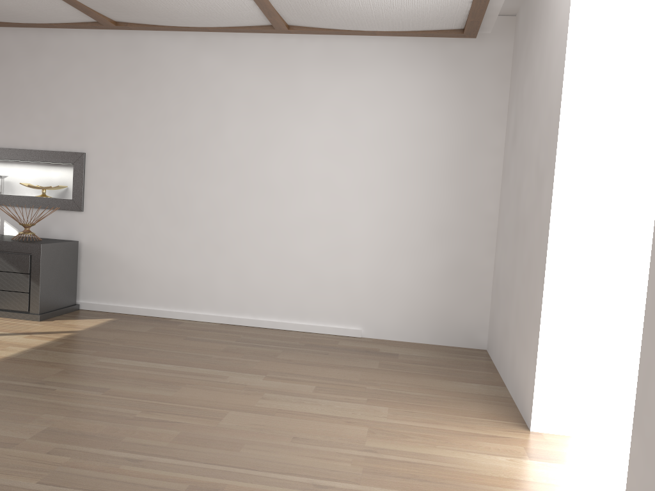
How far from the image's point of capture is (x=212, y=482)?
2.10 m

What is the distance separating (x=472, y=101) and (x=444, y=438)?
2.74 meters

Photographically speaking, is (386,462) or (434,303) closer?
(386,462)

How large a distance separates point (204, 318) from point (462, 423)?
8.61 feet

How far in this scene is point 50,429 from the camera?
246cm

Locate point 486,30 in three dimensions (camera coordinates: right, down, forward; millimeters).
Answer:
(1153, -1562, 4116)

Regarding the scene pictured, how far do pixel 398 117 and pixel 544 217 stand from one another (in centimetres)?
192

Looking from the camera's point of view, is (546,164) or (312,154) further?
(312,154)

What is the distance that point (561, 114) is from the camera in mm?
2721

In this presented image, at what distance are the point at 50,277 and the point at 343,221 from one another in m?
2.40

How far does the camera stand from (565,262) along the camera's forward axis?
2.76 metres

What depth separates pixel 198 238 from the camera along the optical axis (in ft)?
15.8

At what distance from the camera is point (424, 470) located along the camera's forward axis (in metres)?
2.31

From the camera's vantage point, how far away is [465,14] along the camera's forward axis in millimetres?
3737

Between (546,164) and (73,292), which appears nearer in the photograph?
(546,164)

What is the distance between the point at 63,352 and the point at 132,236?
1476 mm

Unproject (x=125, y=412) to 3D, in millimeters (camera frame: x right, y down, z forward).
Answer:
(-965, 800, 2712)

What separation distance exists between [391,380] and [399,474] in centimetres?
126

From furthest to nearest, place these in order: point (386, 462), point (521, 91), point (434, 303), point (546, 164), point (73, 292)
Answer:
point (73, 292) > point (434, 303) > point (521, 91) > point (546, 164) > point (386, 462)

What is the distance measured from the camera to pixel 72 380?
123 inches

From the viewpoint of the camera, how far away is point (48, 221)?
5.01 m

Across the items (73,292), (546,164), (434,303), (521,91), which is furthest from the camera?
(73,292)

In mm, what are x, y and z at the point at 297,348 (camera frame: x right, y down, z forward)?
(-217, 754, 4141)
